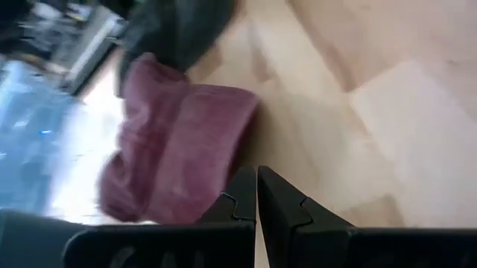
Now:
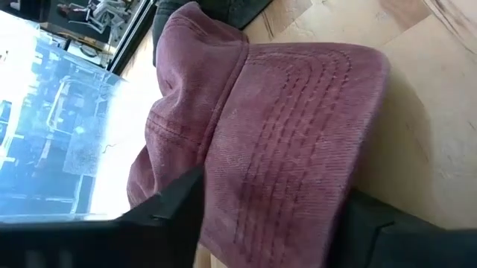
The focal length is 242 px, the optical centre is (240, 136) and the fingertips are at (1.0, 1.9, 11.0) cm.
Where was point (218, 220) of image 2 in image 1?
[170, 191]
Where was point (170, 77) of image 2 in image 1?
[136, 105]
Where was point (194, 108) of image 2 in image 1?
[155, 125]
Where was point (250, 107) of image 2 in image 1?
[189, 124]
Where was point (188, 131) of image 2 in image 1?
[151, 139]
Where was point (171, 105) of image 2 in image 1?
[139, 123]
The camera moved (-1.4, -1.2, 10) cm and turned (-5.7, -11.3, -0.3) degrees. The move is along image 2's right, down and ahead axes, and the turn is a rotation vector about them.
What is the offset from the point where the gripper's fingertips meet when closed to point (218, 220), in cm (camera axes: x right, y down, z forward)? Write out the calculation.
Same point in image 1: (170, 191)
Lens distortion: small
Without the rotation = (170, 191) rotated by (5.7, 11.3, 0.3) degrees = (220, 164)
Disparity in y = 164 − 220 = -56 px
Pixels from centre = 164 − 136 = 28 px
Depth = (focal length × move down − pixels from centre × move ahead) ÷ disparity = (242 × (-1.2) − 28 × 10) ÷ (-56) = (-290.4 − 280) ÷ (-56) = -570.4 ÷ (-56) = 10.2 cm
Right of the camera = (x − centre x) × depth ÷ focal length = (218 − 240) × 10.2 ÷ 242 = -0.9 cm
Down from the camera = (y − centre y) × depth ÷ focal length = (220 − 136) × 10.2 ÷ 242 = 3.5 cm
Offset = (right, down, depth) − fingertips = (-0.9, 3.5, 10.2) − (1.0, 1.9, 11.0) = (-1.9, 1.6, -0.8) cm
Between the fingers? maybe
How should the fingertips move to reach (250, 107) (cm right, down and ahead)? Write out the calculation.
Same point in image 1: (189, 124)
Lens distortion: too large to triangulate
Depth by eye ≈ 11.1 cm
Right of the camera = (x − centre x) × depth ÷ focal length = (250 − 240) × 11.1 ÷ 242 = 0.5 cm
Down from the camera = (y − centre y) × depth ÷ focal length = (107 − 136) × 11.1 ÷ 242 = -1.3 cm
Offset = (right, down, depth) − fingertips = (0.5, -1.3, 11.1) − (1.0, 1.9, 11.0) = (-0.5, -3.2, 0.1) cm
Between the fingers? no
